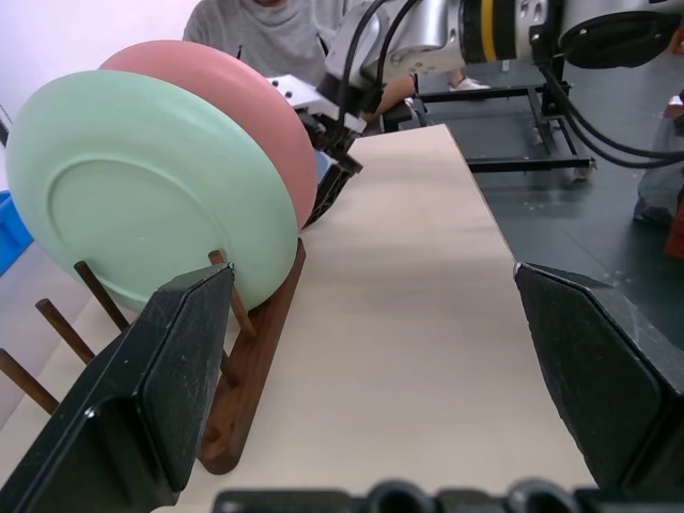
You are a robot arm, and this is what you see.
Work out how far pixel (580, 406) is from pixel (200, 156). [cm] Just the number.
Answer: 22.6
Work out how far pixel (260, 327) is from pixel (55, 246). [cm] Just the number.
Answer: 15.8
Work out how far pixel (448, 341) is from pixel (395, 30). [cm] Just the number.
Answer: 25.3
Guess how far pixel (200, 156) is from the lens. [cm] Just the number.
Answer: 24.4
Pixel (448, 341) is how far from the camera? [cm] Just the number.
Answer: 29.1
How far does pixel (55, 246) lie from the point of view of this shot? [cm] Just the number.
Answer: 30.0
